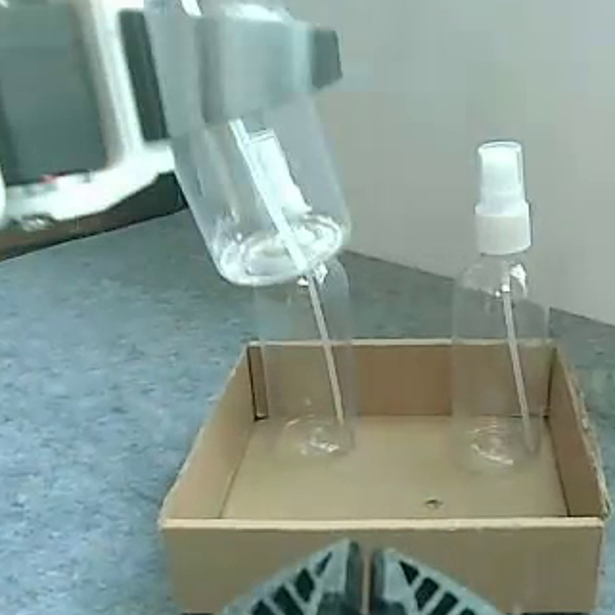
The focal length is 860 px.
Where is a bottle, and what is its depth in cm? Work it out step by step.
Pixel: (501, 326)
Endpoints: (501, 142), (501, 468)
Size in pixels = 468 - 142 = 326 px
Real size ≈ 14.3 cm
Distance from the camera = focal length * real size / size in pixels = 860 * 14.3 / 326 = 37.7 cm
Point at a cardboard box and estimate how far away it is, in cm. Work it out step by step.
Pixel: (478, 543)
Endpoints: (179, 477), (602, 477)
Size in pixels = 602 - 179 = 423 px
Real size ≈ 15.7 cm
Distance from the camera = focal length * real size / size in pixels = 860 * 15.7 / 423 = 31.9 cm
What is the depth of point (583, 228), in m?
0.53
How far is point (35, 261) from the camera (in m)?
0.66
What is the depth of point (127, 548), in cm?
34.9
